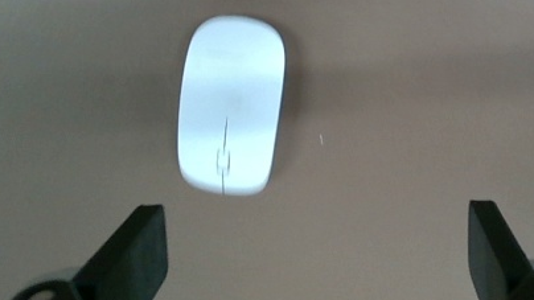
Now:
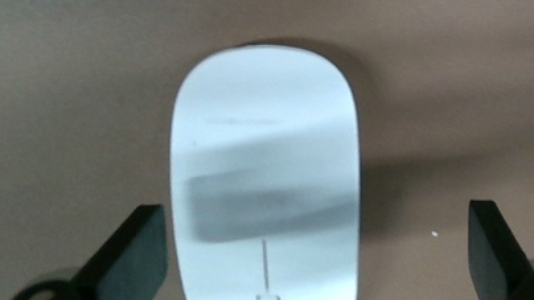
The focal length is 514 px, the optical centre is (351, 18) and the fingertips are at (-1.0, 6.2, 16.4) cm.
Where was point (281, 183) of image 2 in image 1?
[240, 93]
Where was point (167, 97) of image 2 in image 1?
[184, 36]
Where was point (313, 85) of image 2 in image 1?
[265, 46]
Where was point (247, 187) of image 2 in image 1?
[222, 91]
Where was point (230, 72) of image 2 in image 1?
[222, 29]
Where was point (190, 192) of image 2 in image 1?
[194, 88]
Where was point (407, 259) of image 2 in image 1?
[305, 155]
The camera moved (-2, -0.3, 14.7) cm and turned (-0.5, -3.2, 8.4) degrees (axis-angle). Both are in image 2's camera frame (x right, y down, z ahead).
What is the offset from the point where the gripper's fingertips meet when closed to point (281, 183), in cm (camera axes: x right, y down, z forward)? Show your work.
Same point in image 1: (240, 93)
Lens distortion: small
With the camera's turn undone = (240, 93) rotated by (0.5, 3.2, -8.4) degrees = (281, 101)
Parallax in y = 101 - 183 = -82 px
Pixels from centre = 101 - 18 = 83 px
Depth = (focal length · move down - pixels from centre · move ahead) / parallax = (514 · (-0.3) - 83 · 14.7) / (-82) = (-154.2 - 1220.1) / (-82) = -1374.3 / (-82) = 16.8 cm
Right of the camera = (x - centre x) · depth / focal length = (281 - 351) · 16.8 / 514 = -2.3 cm
Down from the camera = (y - centre y) · depth / focal length = (183 - 18) · 16.8 / 514 = 5.4 cm
From the fingertips = (right, down, depth) - fingertips = (-2.3, 5.4, 16.8) - (-1.0, 6.2, 16.4) = (-1.3, -0.8, 0.4) cm
Between the fingers? yes
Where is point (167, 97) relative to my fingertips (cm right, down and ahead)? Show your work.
Same point in image 1: (184, 36)
Lens distortion: small
With the camera's turn undone = (184, 36) rotated by (0.5, 3.2, -8.4) degrees = (219, 53)
Parallax in x = 219 - 167 = 52 px
Pixels from centre = 219 - 351 = -132 px
Depth = (focal length · move right - pixels from centre · move ahead) / parallax = (514 · (-2) - (-132) · 14.7) / 52 = (-1028 - (-1940.4)) / 52 = 912.4 / 52 = 17.5 cm
Right of the camera = (x - centre x) · depth / focal length = (167 - 351) · 17.5 / 514 = -6.3 cm
Down from the camera = (y - centre y) · depth / focal length = (97 - 18) · 17.5 / 514 = 2.7 cm
From the fingertips = (right, down, depth) - fingertips = (-6.3, 2.7, 17.5) - (-1.0, 6.2, 16.4) = (-5.3, -3.5, 1.1) cm
Between the fingers? no
